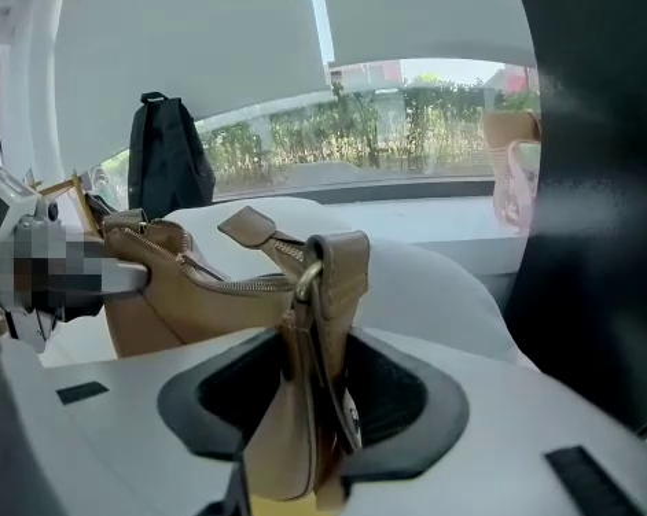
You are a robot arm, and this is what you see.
What's the depth to the spot at pixel (360,143)? Answer in a sentence. -> The spot at pixel (360,143) sits about 62.7 cm away.
In the actual world, the spot at pixel (363,205) is how far from the spot at pixel (371,110)? Tell me briefly. -> Roughly 32.2 cm in a straight line.
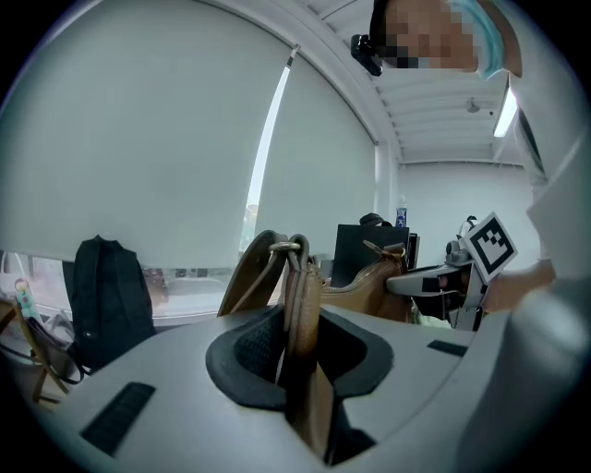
What's the depth to the spot at pixel (296,205)? Answer in a sentence. -> The spot at pixel (296,205) sits about 85.2 cm away.
In the actual world, the spot at pixel (360,160) is how far from the spot at pixel (329,117)? Tell me briefly. -> Roughly 68.4 cm in a straight line.
